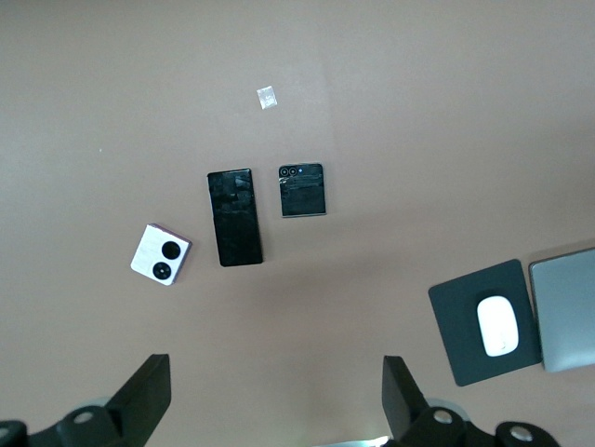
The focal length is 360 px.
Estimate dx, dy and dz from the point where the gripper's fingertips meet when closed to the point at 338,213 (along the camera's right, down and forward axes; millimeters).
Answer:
(73, -85, 428)

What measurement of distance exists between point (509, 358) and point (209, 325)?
54.3 centimetres

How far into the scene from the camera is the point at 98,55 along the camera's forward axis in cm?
54.0

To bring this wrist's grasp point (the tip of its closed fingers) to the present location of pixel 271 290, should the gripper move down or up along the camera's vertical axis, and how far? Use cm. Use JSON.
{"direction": "down", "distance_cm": 4.5}

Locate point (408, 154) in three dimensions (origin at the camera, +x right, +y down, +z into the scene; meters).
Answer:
(0.171, -0.116, 0.569)

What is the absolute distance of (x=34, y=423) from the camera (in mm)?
688

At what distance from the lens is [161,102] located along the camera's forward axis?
1.823ft

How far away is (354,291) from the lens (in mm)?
621

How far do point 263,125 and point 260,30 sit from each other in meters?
0.136

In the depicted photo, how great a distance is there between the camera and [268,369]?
0.657 m

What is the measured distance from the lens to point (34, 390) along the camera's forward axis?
67.3cm

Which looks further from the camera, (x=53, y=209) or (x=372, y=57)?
(x=53, y=209)

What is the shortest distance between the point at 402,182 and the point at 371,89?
15.2cm

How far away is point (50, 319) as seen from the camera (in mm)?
641

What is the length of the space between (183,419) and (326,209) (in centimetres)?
48.5

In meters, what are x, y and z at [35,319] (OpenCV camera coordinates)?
(-0.475, 0.165, 0.641)

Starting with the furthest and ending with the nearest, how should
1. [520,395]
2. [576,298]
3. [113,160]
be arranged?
[520,395] > [576,298] > [113,160]

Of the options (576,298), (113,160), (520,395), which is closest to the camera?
(113,160)

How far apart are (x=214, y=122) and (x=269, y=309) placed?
1.066ft

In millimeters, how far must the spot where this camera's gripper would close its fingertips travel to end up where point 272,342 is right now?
503

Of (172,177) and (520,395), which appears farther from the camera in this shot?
(520,395)

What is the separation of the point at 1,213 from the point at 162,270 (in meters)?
0.285

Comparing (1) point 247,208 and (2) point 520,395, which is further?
(2) point 520,395

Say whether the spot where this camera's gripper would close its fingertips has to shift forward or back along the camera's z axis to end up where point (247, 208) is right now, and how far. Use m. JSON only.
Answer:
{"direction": "forward", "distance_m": 0.419}

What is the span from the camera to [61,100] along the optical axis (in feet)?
1.824

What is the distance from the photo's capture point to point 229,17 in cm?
52.7

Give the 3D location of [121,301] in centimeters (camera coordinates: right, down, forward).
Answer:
(-31.6, 13.0, 63.1)
